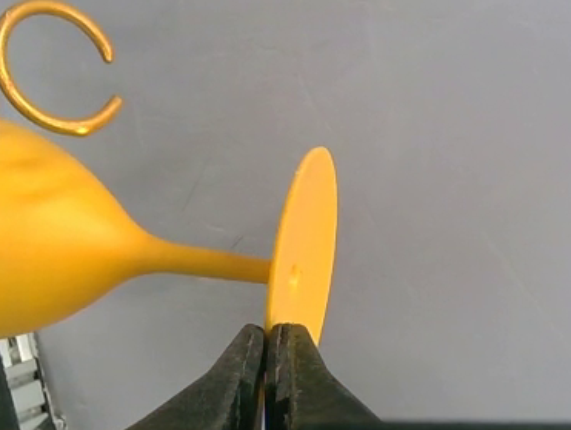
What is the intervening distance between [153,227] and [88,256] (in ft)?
0.76

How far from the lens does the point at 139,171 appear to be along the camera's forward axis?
1.333 feet

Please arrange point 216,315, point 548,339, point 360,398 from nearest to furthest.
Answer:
point 548,339
point 360,398
point 216,315

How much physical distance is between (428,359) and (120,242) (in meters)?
0.17

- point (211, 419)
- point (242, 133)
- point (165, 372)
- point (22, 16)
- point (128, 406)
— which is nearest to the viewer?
point (211, 419)

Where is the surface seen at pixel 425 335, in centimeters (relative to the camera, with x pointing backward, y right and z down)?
(-29.3, 6.9, 5.9)

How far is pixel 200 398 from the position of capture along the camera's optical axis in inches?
3.63

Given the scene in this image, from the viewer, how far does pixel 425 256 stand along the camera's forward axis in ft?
0.94

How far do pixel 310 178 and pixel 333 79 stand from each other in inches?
6.19

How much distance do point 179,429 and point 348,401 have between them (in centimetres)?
2.7

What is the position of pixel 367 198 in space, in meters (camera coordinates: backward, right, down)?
(-0.302, 0.041, -0.008)

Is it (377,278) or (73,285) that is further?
(377,278)

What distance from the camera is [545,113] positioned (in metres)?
0.24

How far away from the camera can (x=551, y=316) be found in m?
0.25

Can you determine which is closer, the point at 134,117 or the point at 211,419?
the point at 211,419

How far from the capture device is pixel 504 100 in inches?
9.99

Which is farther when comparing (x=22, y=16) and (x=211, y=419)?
(x=22, y=16)

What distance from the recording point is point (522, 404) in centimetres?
26.7

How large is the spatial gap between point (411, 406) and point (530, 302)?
3.38 inches

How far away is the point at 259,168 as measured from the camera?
0.34 metres

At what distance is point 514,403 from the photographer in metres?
0.27

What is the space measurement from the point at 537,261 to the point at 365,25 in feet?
0.44

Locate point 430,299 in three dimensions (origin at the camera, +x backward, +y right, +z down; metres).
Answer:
(-0.288, 0.070, 0.041)
